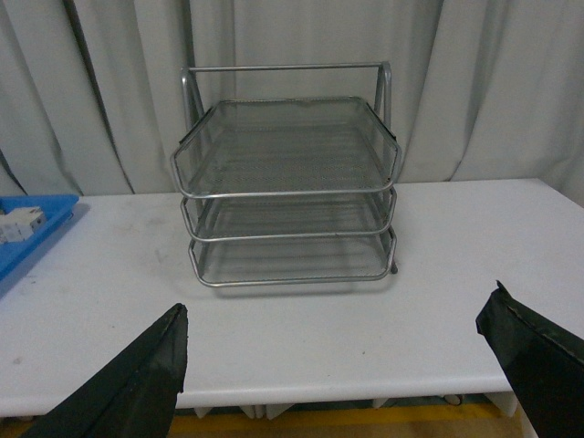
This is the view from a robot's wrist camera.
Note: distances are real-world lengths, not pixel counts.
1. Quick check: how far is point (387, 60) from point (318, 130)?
approx 6.7 inches
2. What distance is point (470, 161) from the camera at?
Close to 28.6 inches.
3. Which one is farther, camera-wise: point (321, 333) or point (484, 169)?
The more distant is point (484, 169).
